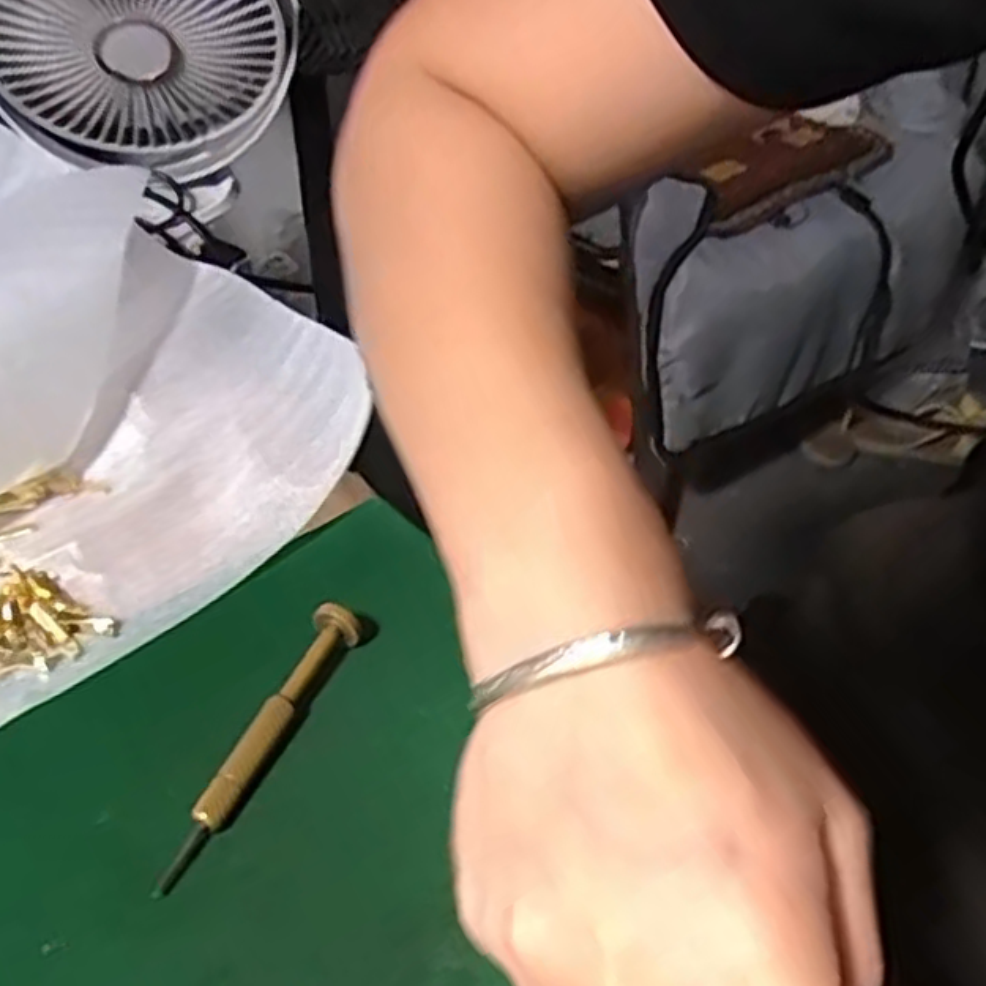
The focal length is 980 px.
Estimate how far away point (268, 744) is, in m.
0.271
